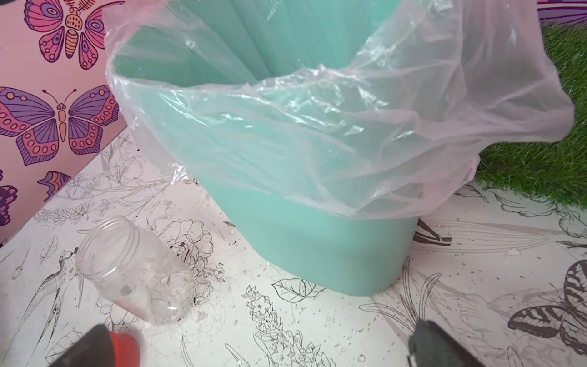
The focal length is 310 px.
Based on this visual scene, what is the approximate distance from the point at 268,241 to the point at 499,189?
259 millimetres

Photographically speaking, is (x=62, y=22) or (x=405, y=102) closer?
(x=405, y=102)

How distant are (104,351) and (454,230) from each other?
0.342 meters

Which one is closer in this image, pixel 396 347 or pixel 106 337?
pixel 106 337

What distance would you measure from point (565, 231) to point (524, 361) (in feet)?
0.410

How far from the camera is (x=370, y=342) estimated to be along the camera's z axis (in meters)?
0.305

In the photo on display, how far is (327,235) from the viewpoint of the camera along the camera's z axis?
0.756 feet

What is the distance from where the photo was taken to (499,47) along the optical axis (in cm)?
14.5

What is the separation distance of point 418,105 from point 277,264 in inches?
10.68

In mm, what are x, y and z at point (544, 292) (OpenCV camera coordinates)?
(216, 87, 298)

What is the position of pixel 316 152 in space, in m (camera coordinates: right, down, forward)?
(0.009, -0.013, 0.136)

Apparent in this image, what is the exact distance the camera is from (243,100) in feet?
0.424

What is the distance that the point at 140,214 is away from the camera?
1.586 ft

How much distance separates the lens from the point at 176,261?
1.173ft

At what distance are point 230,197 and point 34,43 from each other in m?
0.602

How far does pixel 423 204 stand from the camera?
206 mm

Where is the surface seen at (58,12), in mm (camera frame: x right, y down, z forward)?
(-474, -321, 555)

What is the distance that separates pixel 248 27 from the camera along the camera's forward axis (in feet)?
1.014

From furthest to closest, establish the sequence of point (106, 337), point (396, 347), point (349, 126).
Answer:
point (396, 347) > point (349, 126) > point (106, 337)

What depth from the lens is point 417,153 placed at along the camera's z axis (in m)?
0.133

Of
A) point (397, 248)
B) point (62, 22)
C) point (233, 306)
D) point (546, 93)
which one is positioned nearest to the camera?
point (546, 93)

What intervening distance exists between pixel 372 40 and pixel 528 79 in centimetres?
8.1

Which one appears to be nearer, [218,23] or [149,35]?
[149,35]
